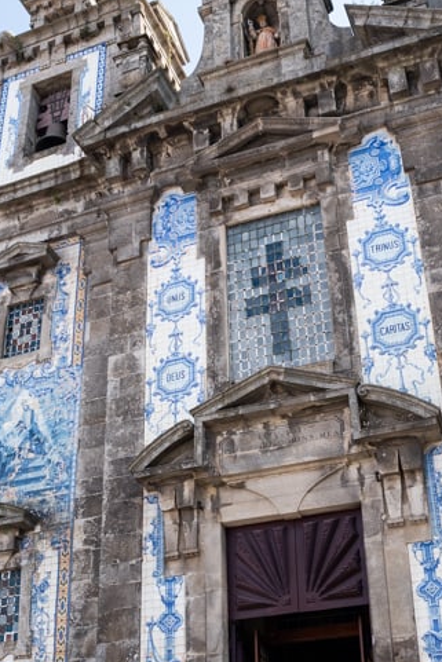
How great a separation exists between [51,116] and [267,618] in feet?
33.0

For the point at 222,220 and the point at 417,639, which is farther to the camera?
the point at 222,220

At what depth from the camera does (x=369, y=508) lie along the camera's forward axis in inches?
410

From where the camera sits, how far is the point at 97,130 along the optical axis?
14.8 m

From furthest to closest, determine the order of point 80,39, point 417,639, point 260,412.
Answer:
point 80,39
point 260,412
point 417,639

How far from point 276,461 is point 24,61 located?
10390 mm

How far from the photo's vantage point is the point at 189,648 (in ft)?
33.7

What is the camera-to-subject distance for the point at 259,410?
443 inches

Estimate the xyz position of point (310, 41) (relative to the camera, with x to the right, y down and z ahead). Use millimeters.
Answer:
(1265, -4137, 14430)

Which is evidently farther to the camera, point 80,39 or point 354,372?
point 80,39

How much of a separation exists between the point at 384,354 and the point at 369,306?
28.4 inches

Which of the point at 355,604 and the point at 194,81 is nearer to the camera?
the point at 355,604

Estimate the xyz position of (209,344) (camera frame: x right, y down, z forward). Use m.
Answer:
(-0.15, 0.19, 12.33)

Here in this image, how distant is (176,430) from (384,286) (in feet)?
10.0

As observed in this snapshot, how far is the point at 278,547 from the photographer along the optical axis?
10796 millimetres

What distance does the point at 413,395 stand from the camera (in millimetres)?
10769

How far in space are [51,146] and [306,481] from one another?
8434 mm

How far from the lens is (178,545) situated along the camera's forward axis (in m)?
10.9

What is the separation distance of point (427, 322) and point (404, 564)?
2929 mm

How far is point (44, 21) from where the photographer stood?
18212 millimetres

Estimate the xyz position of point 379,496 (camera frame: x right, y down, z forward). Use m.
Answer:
(1.73, 1.82, 10.44)

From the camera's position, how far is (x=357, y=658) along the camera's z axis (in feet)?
45.7

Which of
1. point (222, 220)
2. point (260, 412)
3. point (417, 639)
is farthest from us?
point (222, 220)
